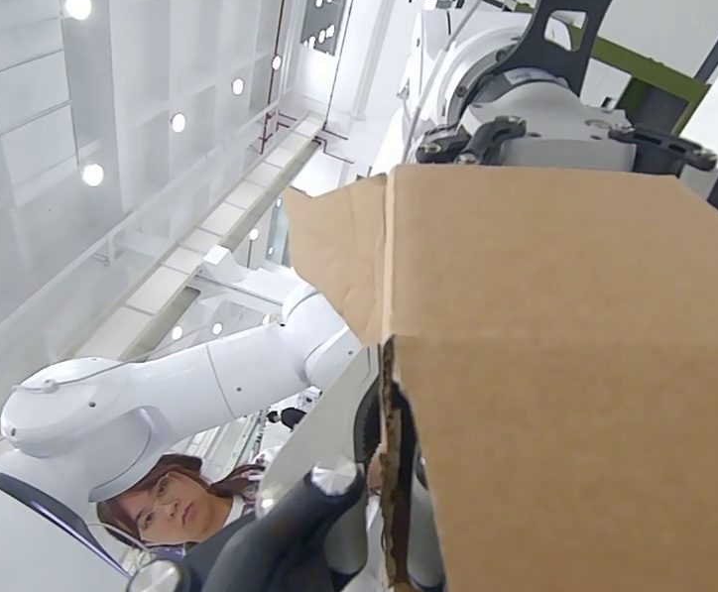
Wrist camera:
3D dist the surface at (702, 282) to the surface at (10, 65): 5.20 m.
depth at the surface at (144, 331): 5.29 m.
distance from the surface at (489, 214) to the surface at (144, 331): 5.69 m.
